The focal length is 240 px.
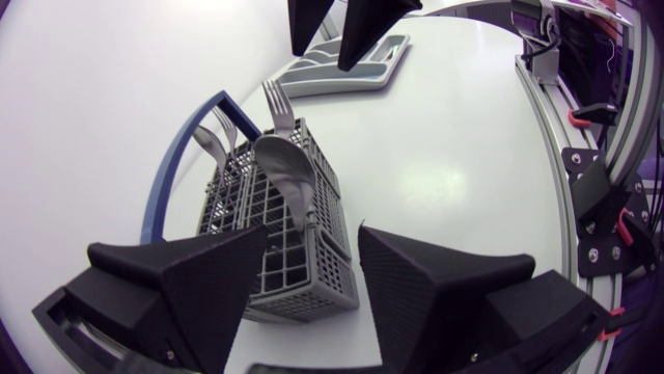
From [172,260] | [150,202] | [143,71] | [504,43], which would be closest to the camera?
[172,260]

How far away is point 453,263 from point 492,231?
0.230m

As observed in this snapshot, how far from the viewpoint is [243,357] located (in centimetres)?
22.6

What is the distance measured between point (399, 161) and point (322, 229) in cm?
18.9

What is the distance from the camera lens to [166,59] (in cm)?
58.6

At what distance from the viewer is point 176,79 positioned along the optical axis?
2.069ft

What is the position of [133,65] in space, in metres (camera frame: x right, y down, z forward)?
(-0.575, -0.315, 0.490)

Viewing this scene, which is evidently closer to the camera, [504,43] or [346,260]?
[346,260]

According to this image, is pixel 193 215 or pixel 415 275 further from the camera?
pixel 193 215

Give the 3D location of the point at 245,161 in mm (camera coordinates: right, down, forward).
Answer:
(-98, -10, 288)

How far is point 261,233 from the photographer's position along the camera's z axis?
98mm

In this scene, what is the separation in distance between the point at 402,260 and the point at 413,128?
348 mm

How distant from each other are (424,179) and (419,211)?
5.0 centimetres

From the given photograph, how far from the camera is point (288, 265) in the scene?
17.2 centimetres

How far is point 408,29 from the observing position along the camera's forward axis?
69.0 cm

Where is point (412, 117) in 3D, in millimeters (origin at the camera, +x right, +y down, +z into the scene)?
(159, -91, 388)

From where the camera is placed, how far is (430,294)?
43 mm

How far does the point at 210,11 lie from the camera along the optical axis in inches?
26.98

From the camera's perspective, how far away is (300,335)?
22.8 centimetres

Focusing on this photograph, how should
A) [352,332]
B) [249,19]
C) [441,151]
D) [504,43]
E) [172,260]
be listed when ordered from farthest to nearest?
[249,19] → [504,43] → [441,151] → [352,332] → [172,260]

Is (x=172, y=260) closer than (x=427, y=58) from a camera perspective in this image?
Yes

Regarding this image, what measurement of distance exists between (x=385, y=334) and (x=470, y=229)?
215 mm

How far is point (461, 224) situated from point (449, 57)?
43.6cm
